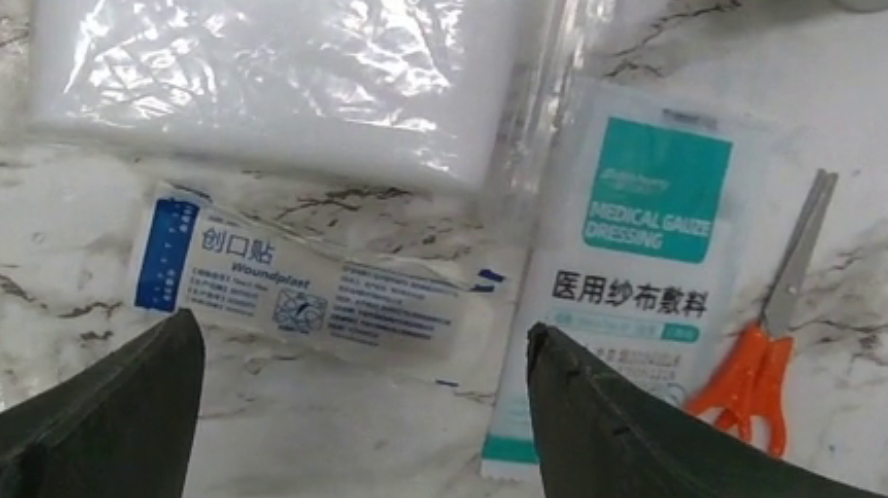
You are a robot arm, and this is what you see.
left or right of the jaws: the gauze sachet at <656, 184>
Right.

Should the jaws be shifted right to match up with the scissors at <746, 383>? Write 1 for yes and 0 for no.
1

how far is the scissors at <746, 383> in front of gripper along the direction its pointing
2.9 centimetres.

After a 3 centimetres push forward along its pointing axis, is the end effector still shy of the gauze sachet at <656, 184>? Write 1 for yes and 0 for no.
1

